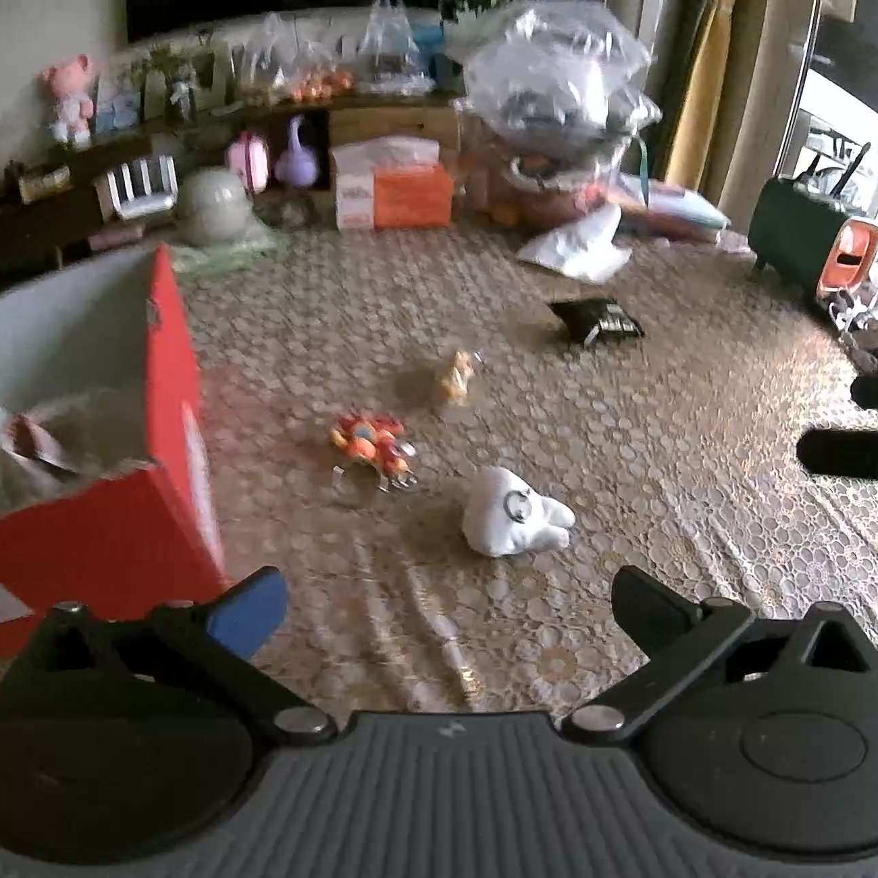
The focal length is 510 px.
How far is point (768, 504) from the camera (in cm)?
30.0
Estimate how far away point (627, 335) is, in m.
0.41
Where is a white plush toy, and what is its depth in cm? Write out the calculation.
Location: (506, 519)
Endpoints: (467, 504), (568, 532)
Span in pixels = √((568 − 467)² + (532 − 504)²) = 105 px
Actual span ≈ 5.6 cm
Distance = focal length × actual span ÷ span in pixels = 510 × 5.6 ÷ 105 = 27.2 cm
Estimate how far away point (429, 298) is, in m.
0.44
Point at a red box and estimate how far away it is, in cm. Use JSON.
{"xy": [130, 544], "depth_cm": 16.8}
